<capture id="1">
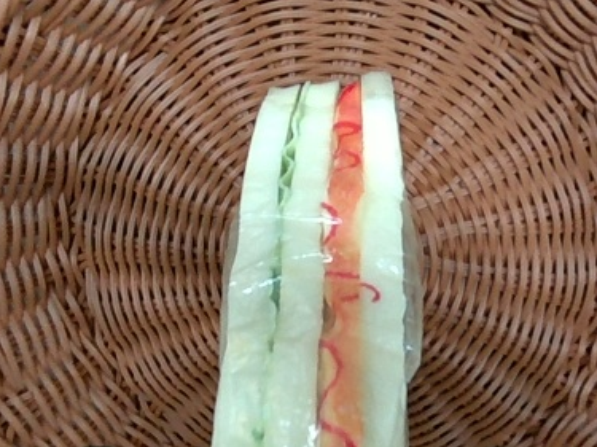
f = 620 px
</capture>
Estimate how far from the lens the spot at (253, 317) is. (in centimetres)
15.7
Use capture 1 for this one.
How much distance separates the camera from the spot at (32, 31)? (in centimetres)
22.1
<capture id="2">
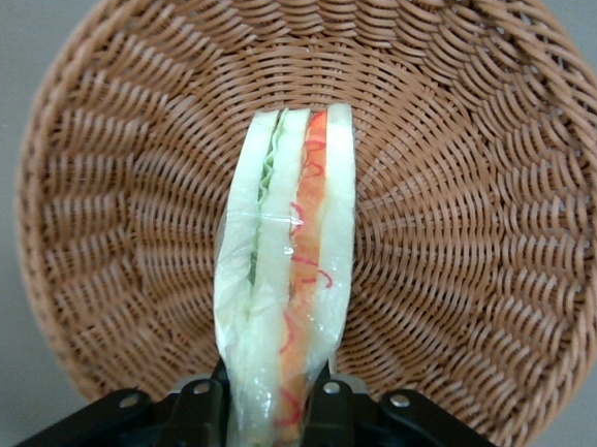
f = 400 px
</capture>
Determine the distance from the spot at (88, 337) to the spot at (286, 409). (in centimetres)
14.9
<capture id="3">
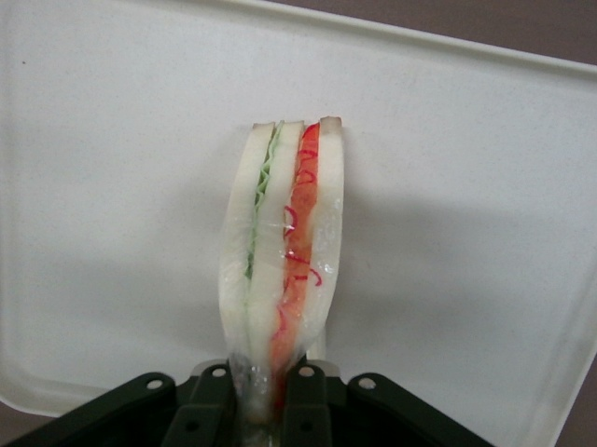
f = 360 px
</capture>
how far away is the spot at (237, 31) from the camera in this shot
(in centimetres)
18.5
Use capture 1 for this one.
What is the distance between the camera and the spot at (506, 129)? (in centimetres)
23.0
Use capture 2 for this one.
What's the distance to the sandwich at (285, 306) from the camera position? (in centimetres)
13.8
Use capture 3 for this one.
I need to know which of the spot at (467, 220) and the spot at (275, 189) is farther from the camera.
spot at (467, 220)
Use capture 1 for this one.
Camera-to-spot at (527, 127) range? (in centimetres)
22.9
